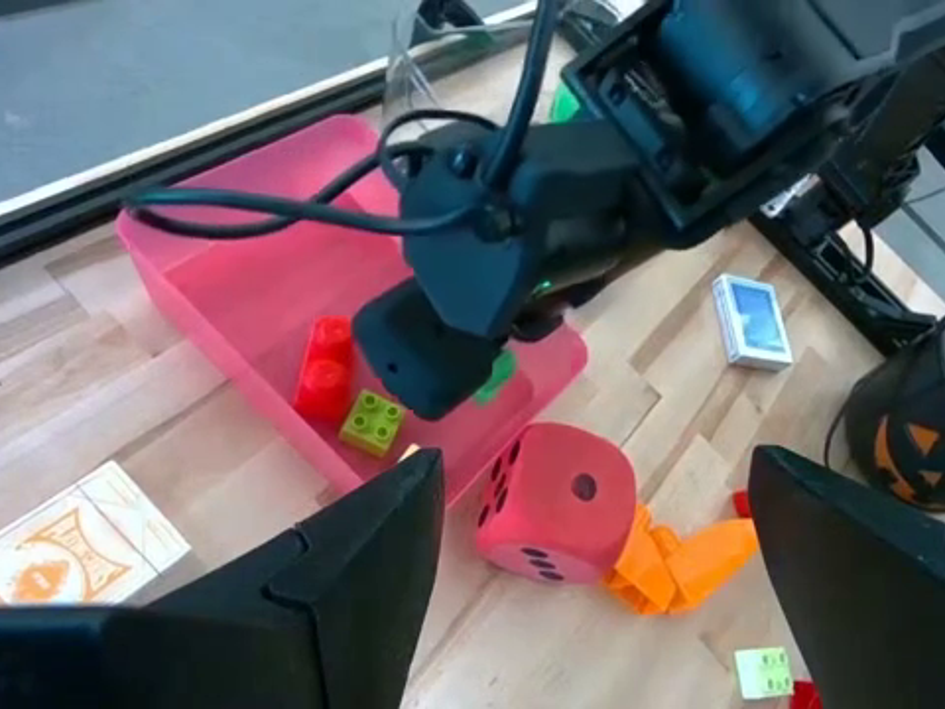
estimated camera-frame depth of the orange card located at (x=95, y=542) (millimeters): 327
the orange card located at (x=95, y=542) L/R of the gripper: left
